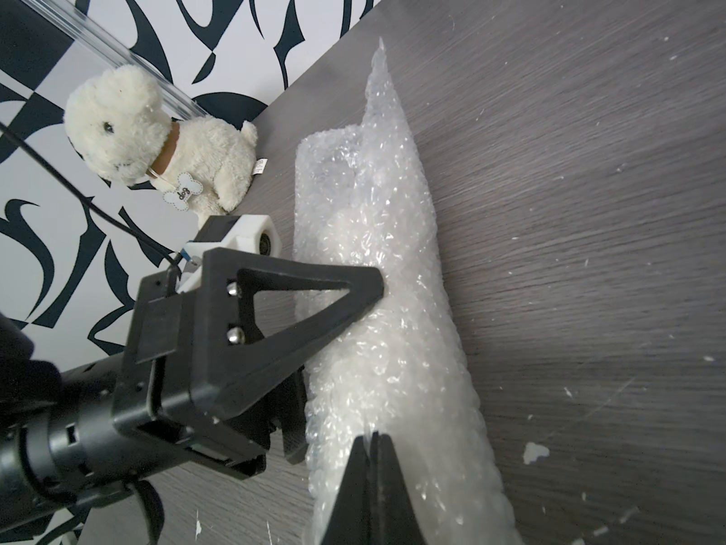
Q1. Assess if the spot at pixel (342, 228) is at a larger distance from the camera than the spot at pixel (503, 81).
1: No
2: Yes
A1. 1

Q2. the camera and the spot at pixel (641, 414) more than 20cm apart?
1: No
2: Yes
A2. 1

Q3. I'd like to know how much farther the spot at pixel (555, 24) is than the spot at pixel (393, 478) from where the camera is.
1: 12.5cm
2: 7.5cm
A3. 1

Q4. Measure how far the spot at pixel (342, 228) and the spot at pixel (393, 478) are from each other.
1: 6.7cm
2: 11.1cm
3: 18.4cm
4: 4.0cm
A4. 2

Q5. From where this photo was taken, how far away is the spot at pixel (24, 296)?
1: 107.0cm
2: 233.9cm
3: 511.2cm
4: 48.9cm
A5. 4

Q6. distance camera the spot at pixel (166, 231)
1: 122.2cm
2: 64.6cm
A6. 2

